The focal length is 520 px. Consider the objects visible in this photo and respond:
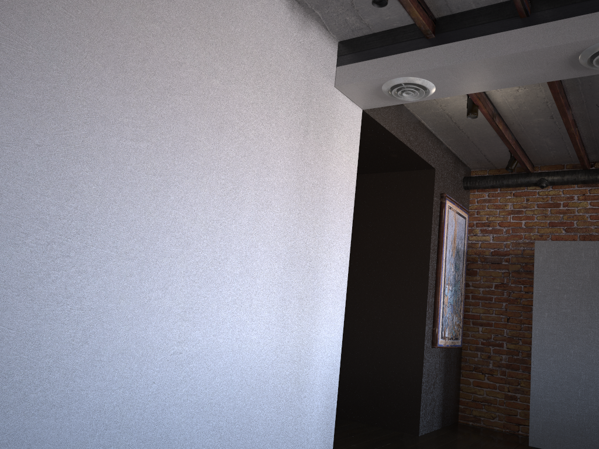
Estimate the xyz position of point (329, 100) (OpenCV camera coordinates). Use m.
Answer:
(0.19, -0.81, 3.31)

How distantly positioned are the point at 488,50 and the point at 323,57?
0.98 meters

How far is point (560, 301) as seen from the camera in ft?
14.6

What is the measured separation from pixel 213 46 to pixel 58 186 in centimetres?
105

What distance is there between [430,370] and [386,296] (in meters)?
0.78

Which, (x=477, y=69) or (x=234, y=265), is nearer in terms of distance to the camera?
(x=234, y=265)

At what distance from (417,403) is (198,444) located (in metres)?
2.75

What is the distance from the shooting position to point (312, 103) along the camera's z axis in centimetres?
314

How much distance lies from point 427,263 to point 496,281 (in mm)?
1163

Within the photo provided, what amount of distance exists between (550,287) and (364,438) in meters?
2.06

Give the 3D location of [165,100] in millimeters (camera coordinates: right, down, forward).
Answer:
(-569, -539, 2200)

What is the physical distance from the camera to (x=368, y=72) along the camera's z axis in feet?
10.6

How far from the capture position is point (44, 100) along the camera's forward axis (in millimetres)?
1764

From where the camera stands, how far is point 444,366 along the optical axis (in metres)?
5.07

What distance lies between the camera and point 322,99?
3.24 metres

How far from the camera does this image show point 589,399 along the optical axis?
13.8 ft

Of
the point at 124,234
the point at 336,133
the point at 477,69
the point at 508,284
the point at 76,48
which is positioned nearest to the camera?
the point at 76,48

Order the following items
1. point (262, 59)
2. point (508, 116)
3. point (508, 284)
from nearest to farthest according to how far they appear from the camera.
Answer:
point (262, 59) → point (508, 116) → point (508, 284)

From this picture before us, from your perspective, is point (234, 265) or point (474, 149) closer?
point (234, 265)

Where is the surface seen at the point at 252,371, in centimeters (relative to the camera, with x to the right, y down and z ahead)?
(-24, 74, 266)

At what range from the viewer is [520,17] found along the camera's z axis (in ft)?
9.03

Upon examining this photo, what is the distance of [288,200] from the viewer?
293cm

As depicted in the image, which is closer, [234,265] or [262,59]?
[234,265]
